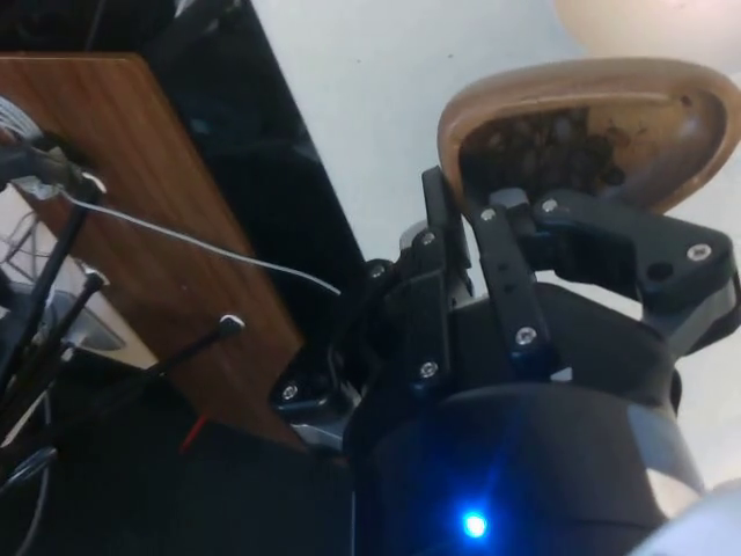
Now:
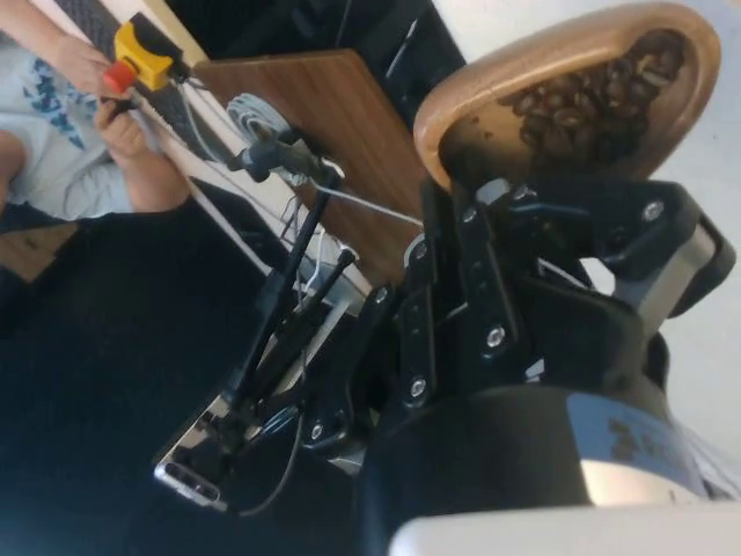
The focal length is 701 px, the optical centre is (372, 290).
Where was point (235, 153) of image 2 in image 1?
out of view
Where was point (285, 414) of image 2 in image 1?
[35, 457]
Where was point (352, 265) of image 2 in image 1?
[98, 292]
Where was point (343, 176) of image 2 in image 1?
[104, 191]
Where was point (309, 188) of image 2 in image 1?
[61, 201]
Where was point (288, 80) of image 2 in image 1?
[50, 81]
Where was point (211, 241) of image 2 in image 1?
out of view
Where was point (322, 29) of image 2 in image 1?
[98, 30]
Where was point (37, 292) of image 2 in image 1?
out of view
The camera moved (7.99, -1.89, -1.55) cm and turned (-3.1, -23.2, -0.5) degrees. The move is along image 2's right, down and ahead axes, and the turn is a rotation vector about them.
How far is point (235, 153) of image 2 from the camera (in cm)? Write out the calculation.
Same point in image 1: out of view, so can't triangulate
Depth by eye ≈ 122.9 cm
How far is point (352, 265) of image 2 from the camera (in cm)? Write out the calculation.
Same point in image 1: (98, 292)
Lens distortion: small
Without the rotation = (98, 292) rotated by (3.1, 23.2, 0.5) degrees = (395, 254)
Shift in x = 395 − 352 = 43 px
Pixels from centre = 395 − 372 = 23 px
Depth = (focal length × move right − pixels from centre × move ahead) / shift = (701 × 7.99 − 23 × (-1.55)) / 43 = (5600.99 − (-35.65)) / 43 = 5636.64 / 43 = 131.1 cm
